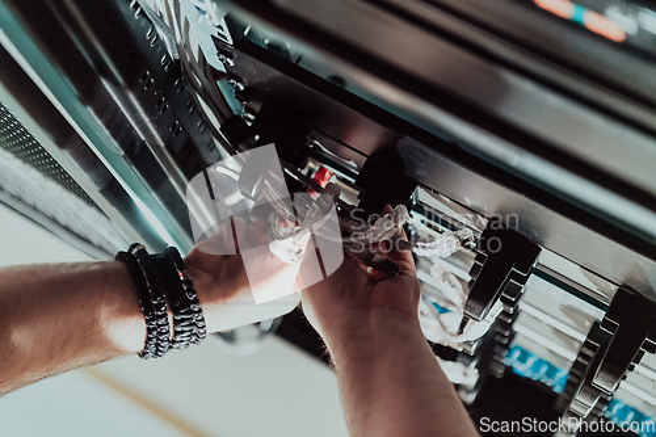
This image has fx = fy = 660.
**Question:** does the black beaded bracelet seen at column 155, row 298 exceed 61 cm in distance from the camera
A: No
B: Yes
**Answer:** A

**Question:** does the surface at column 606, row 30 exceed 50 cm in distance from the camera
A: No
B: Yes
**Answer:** A

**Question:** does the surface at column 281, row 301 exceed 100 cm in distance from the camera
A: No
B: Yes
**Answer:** A

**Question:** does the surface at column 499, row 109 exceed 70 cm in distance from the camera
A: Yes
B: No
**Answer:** B

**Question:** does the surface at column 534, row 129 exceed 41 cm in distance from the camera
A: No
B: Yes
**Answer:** A

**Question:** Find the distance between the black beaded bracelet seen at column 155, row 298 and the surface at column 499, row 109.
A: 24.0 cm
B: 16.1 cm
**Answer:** A

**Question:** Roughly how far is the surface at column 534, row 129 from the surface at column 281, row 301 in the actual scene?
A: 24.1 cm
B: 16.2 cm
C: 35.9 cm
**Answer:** A

